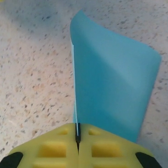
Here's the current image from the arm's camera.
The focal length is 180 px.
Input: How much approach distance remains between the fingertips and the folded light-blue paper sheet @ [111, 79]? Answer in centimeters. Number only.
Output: 6.8
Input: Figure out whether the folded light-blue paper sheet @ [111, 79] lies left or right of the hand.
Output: right
